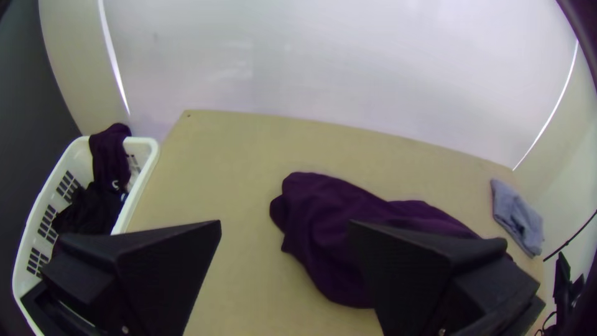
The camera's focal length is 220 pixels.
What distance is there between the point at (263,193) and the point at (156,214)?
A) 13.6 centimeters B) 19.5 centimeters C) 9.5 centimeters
B

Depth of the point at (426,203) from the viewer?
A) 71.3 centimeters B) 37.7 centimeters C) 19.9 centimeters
B

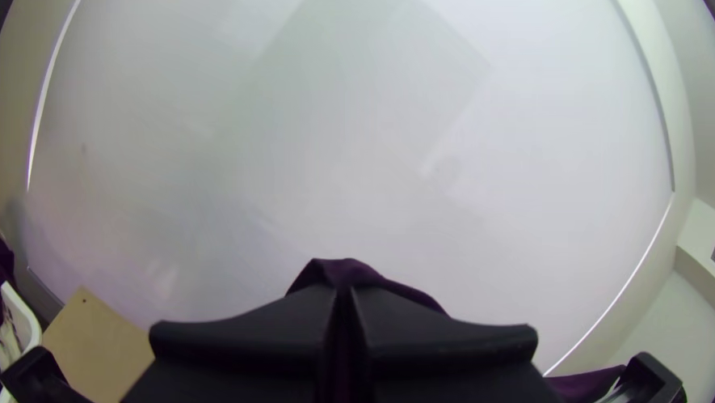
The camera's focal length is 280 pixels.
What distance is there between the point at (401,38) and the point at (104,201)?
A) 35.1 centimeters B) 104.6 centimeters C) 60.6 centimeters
C

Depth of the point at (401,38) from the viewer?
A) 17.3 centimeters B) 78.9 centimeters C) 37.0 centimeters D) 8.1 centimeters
C

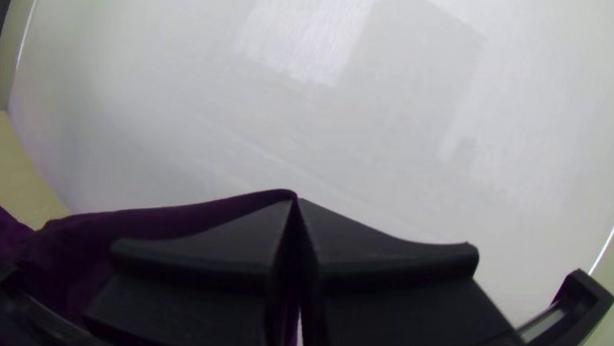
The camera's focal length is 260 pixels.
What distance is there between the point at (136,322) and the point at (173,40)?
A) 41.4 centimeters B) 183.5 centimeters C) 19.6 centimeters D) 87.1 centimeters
A

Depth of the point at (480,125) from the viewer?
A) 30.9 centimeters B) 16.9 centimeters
A

